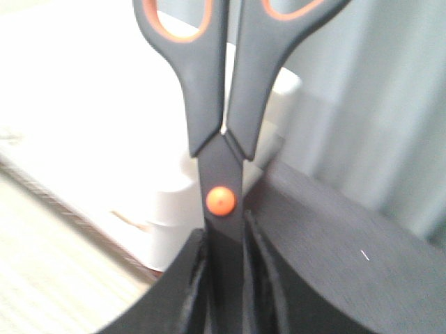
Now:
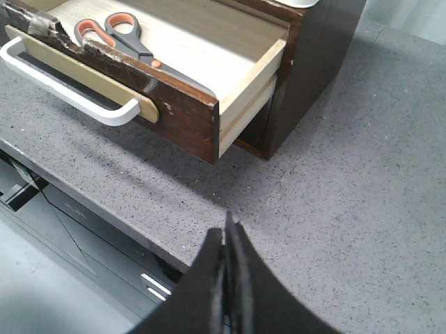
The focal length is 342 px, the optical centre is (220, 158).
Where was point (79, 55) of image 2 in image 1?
out of view
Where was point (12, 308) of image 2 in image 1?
out of view
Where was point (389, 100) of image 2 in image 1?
hidden
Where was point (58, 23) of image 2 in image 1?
out of view
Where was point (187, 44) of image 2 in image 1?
[69, 246]
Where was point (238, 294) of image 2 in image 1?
on the gripper
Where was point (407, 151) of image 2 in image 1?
out of view
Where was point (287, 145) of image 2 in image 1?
out of view
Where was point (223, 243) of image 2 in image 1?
on the gripper
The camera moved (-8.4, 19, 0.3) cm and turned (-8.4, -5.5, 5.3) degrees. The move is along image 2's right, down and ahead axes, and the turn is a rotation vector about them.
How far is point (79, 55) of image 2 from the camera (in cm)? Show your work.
Same point in image 1: out of view, so can't triangulate
Depth by eye ≈ 31.0 cm
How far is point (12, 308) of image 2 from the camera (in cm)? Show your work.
Same point in image 1: out of view, so can't triangulate
Depth by eye ≈ 113.7 cm
